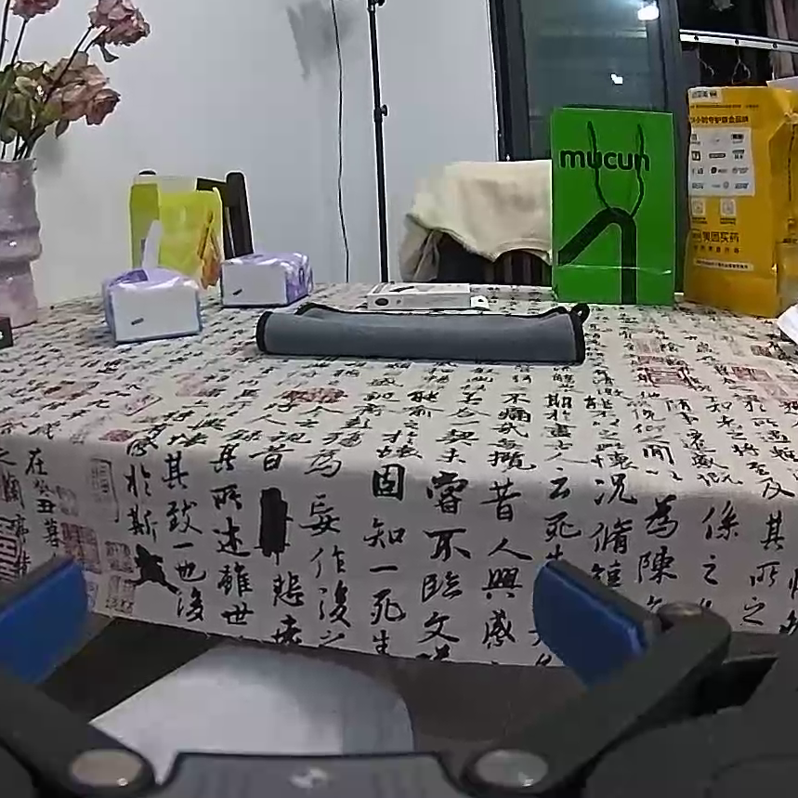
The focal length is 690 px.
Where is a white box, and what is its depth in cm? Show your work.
Location: (148, 305)
Edges: (104, 309), (200, 297)
Apparent size = sqrt((200 - 104)**2 + (309 - 297)**2) = 97 px
Actual size ~ 10.6 cm
Distance = focal length * actual size / apparent size = 690 * 10.6 / 97 = 75.4 cm
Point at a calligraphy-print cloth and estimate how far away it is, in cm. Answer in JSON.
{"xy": [229, 489], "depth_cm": 39.5}
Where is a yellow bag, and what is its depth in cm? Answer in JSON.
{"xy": [752, 145], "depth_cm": 72.9}
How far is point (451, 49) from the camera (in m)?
2.12
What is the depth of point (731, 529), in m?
0.30
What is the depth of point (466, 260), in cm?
175.9
